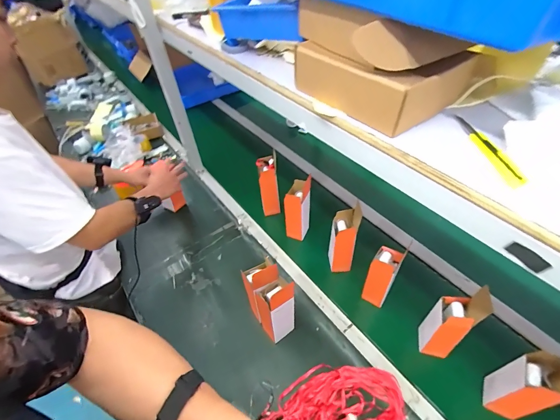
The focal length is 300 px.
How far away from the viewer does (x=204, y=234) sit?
1010mm

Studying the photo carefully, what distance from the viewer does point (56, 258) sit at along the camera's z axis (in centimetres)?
73.0

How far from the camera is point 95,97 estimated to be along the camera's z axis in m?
1.702

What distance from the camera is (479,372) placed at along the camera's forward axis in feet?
2.467

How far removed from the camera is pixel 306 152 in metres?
1.518

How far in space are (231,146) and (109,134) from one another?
591 mm

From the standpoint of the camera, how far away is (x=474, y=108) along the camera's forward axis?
0.446m

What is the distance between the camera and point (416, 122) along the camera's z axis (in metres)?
0.420

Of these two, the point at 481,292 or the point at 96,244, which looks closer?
the point at 481,292

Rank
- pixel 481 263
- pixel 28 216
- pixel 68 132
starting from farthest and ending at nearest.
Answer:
pixel 68 132
pixel 481 263
pixel 28 216

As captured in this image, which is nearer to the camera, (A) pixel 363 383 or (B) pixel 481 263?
(A) pixel 363 383

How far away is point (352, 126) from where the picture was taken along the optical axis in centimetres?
43.0

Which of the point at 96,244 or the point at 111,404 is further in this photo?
the point at 96,244

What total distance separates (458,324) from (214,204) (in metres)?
0.817

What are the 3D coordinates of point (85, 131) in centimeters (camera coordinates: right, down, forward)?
(-93.1, -37.3, 142.0)

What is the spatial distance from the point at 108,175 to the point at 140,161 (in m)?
0.238

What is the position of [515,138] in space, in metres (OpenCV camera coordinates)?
(0.290, -0.089, 0.366)

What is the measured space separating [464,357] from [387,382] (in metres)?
0.262

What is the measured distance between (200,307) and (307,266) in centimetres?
38.0

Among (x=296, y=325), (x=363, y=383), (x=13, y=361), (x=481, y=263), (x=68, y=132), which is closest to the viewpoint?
(x=13, y=361)

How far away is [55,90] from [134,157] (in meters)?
1.028

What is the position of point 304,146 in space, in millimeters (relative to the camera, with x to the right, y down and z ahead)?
(125, -318, 1487)

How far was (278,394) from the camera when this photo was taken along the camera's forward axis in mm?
676
